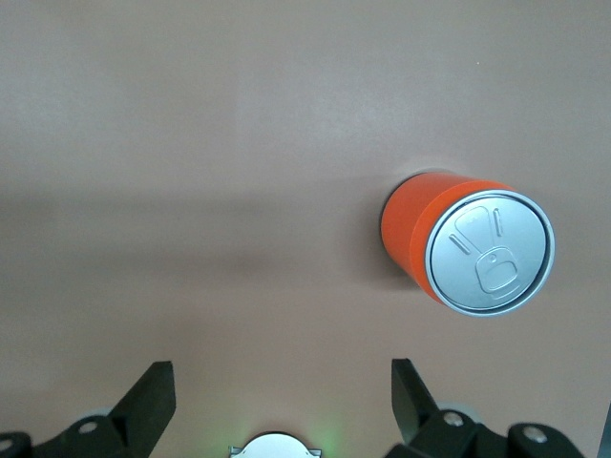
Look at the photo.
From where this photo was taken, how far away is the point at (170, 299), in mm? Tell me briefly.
It's roughly 671 millimetres from the lens.
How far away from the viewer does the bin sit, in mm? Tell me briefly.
I'd need a view that shows the bin, and this one doesn't.
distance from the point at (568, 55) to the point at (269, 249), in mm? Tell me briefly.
Around 590 millimetres, point to point.
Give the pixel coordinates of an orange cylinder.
(468, 249)
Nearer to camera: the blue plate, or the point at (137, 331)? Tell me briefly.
I can't spot any blue plate.
